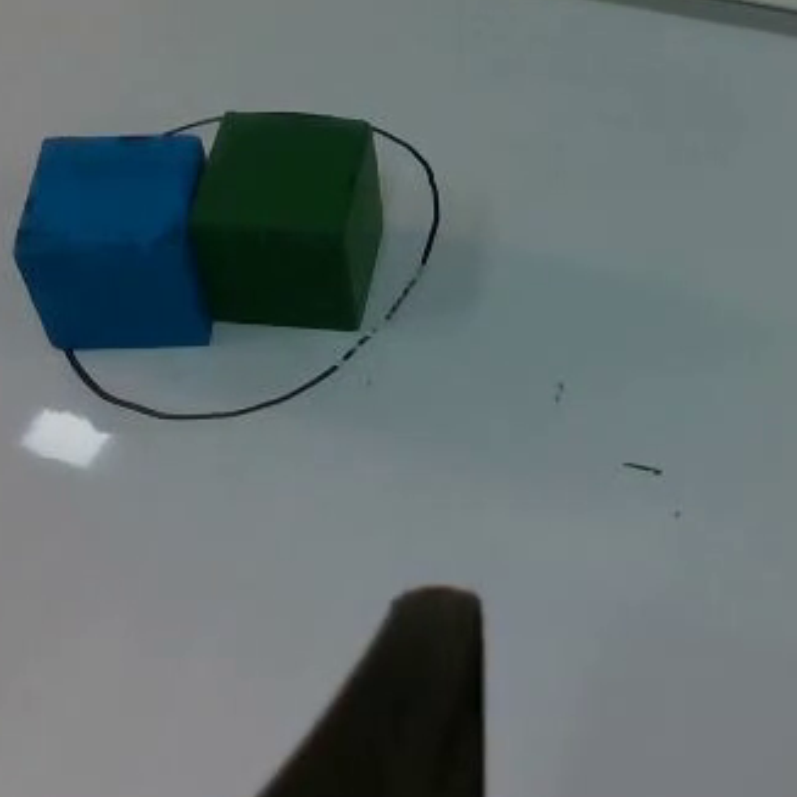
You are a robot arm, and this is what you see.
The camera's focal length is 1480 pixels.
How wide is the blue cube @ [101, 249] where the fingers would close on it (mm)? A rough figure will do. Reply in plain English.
The blue cube @ [101, 249] has a width of 49 mm.
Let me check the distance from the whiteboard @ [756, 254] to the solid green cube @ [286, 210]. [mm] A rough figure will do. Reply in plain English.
A straight line from the whiteboard @ [756, 254] to the solid green cube @ [286, 210] would be 161 mm long.
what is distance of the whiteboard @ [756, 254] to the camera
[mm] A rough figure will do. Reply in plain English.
The image puts the whiteboard @ [756, 254] at a depth of 507 mm.
